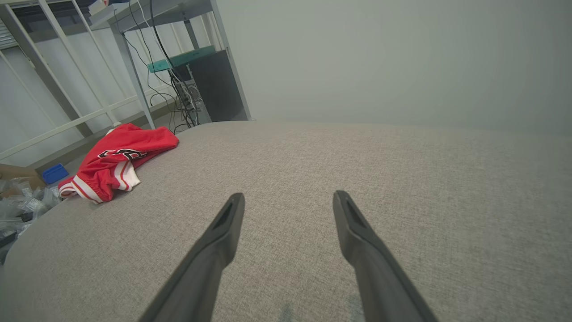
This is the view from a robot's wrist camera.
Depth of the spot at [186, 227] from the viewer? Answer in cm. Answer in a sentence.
The distance between the lens and the spot at [186, 227] is 23.6 centimetres.
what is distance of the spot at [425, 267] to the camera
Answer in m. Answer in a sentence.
The distance from the camera to the spot at [425, 267] is 0.146 metres.
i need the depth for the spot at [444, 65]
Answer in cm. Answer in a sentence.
From where the picture was taken, the spot at [444, 65] is about 47.4 centimetres away.
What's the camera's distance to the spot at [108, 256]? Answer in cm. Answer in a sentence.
The spot at [108, 256] appears at a camera distance of 23.6 centimetres.
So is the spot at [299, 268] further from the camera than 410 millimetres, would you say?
nope
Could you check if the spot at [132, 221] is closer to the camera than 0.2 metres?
nope
